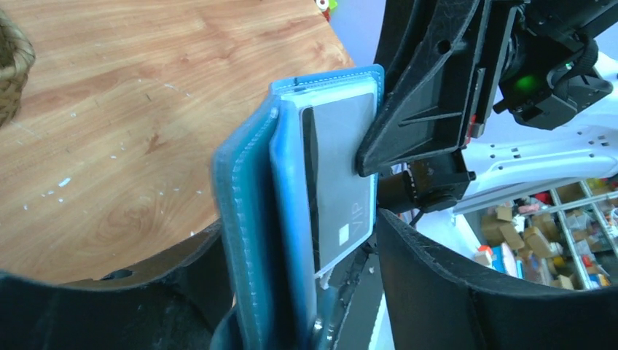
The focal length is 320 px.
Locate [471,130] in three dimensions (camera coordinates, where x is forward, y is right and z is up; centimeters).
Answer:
(20.4, 10.2, 3.1)

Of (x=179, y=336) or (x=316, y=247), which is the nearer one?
(x=179, y=336)

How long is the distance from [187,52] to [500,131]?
428 mm

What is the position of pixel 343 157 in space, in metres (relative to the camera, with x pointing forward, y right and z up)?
(0.156, 0.014, 0.010)

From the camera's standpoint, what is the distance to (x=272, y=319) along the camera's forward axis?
0.229 ft

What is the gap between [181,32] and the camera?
342mm

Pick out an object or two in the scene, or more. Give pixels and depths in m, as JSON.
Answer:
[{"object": "grey card", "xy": [342, 175], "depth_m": 0.159}, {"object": "card holder", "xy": [248, 219], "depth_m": 0.058}]

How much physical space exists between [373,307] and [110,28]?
1.396 ft

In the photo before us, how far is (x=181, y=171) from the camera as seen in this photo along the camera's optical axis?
28.4cm

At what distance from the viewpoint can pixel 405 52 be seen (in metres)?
0.185

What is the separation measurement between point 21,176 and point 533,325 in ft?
0.883

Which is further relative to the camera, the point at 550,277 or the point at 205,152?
the point at 550,277

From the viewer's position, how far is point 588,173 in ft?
1.346

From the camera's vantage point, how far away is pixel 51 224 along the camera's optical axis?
0.202 metres

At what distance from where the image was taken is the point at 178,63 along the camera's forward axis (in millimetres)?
325

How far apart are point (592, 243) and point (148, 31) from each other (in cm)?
483.0

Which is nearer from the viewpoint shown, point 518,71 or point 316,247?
point 316,247

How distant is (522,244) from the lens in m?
3.671
